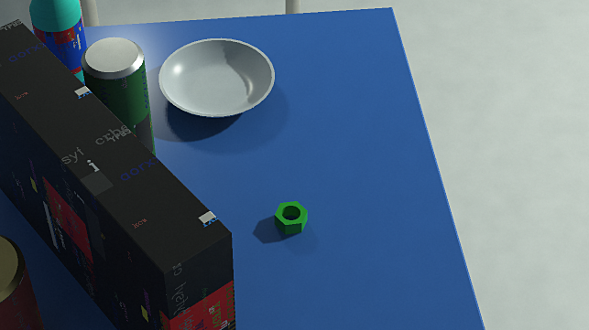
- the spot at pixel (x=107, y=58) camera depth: 85.6 centimeters
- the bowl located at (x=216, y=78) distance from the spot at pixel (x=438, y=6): 121.8 centimeters
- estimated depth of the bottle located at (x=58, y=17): 96.3 centimeters
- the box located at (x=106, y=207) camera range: 69.8 centimeters
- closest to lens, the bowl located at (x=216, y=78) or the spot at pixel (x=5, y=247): the spot at pixel (x=5, y=247)
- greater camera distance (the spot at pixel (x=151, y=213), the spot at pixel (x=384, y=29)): the spot at pixel (x=384, y=29)
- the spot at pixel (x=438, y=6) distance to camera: 216.2 centimeters
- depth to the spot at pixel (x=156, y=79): 103.7 centimeters
